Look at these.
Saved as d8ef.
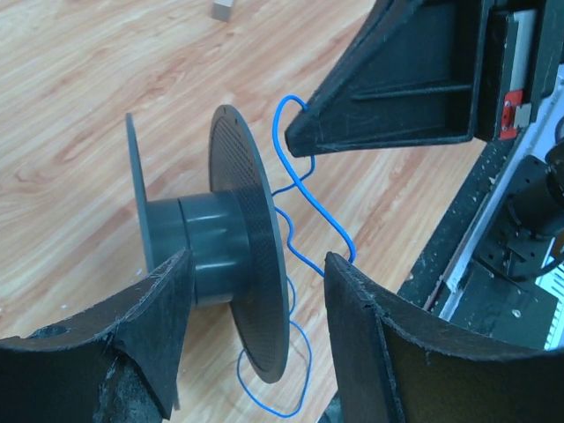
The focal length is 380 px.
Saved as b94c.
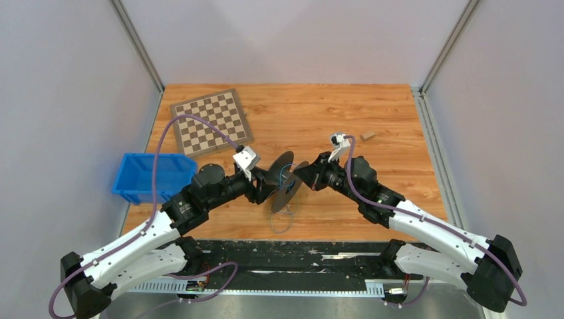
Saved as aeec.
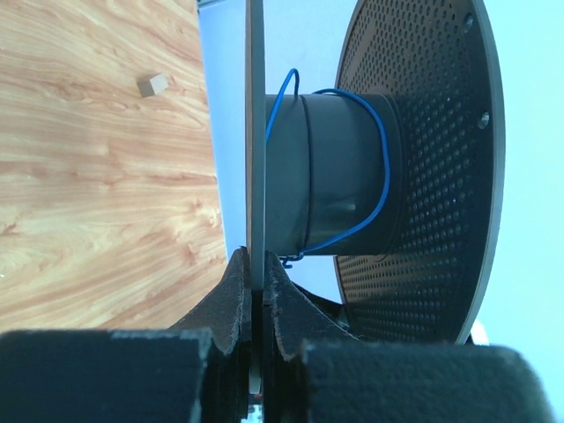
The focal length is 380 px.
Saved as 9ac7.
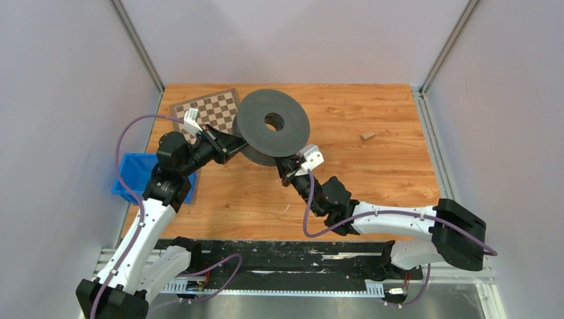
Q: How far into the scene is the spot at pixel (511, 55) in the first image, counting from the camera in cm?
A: 15.1 centimeters
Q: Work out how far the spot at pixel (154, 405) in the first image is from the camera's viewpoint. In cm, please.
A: 9.4 centimeters
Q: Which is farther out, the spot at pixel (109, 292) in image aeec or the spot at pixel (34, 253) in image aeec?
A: the spot at pixel (109, 292) in image aeec
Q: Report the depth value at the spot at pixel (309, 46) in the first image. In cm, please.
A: 54.9 centimeters
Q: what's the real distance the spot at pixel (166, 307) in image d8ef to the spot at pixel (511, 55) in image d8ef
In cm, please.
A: 15.6 centimeters
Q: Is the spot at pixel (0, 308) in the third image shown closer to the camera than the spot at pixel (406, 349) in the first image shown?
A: no
